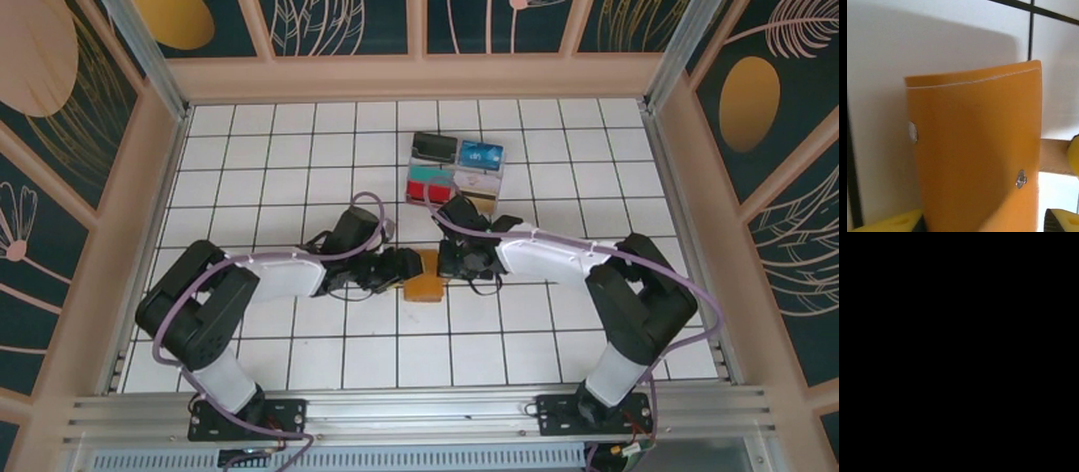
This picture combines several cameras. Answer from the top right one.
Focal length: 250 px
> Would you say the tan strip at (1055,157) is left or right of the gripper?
Looks like right.
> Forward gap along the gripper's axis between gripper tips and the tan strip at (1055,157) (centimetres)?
5.8 cm more.
